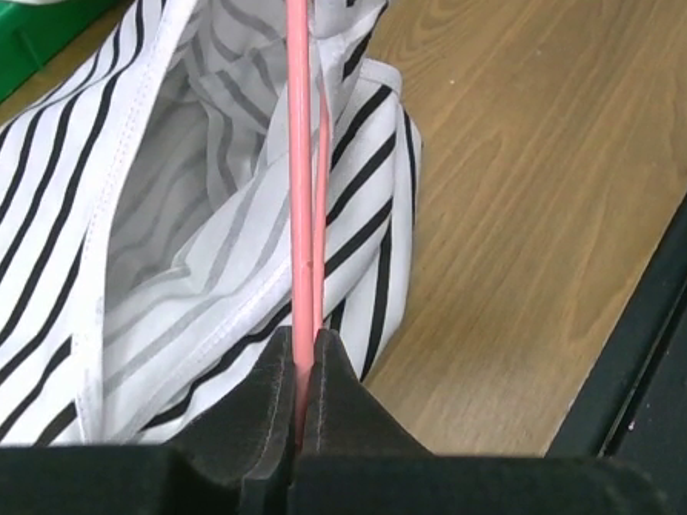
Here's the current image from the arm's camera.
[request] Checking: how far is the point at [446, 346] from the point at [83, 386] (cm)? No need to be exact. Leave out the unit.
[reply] 18
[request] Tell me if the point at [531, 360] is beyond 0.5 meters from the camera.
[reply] no
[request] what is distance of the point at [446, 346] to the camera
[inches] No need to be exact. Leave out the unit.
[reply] 12
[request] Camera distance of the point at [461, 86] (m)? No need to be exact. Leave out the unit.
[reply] 0.37
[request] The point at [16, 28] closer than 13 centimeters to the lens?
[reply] no
